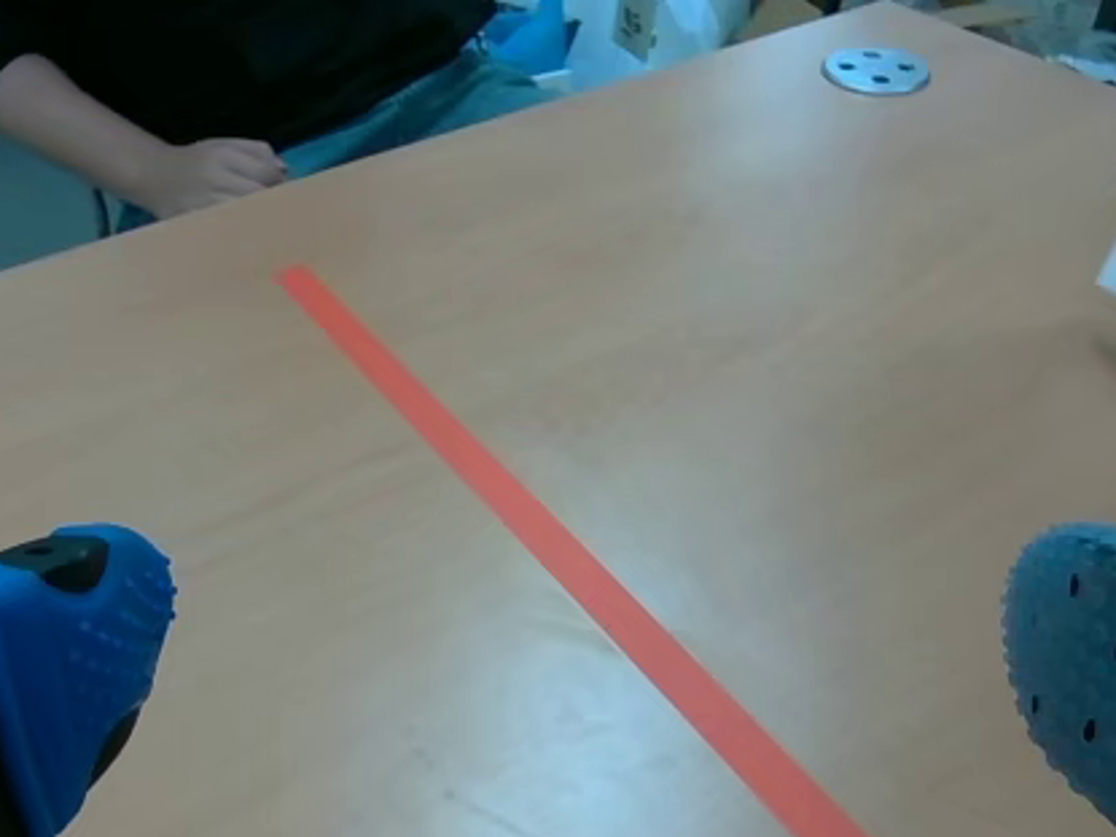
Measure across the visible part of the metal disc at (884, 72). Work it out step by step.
Real size ≈ 7.7 cm
Endpoints: (824, 72), (929, 72)
Size in the image = 929 - 824 = 105 px
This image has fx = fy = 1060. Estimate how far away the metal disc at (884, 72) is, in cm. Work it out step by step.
Distance from the camera = focal length * real size / size in the image = 1060 * 7.7 / 105 = 77.7 cm
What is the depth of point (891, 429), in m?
0.50
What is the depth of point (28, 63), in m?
0.89
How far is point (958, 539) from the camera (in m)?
0.44
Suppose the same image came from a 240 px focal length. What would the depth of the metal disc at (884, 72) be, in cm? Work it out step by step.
Distance from the camera = focal length * real size / size in the image = 240 * 7.7 / 105 = 17.6 cm
